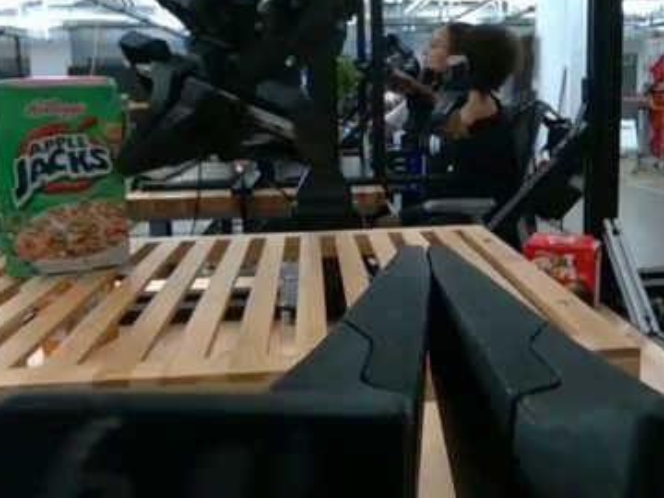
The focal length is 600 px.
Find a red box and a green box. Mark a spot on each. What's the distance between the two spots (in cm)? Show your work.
Red box: pixel (567, 255), depth ≈ 62.2 cm
Green box: pixel (54, 120), depth ≈ 37.7 cm
Offset across the image ≈ 42.0 cm
Depth offset = 62.2 - 37.7 = 24.5 cm
Straight-line distance = √(offset across the image² + depth offset²) = √(42.0² + 24.5²) = 48.6 cm
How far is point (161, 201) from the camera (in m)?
1.770
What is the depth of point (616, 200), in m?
0.775
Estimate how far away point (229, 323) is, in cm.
32.9
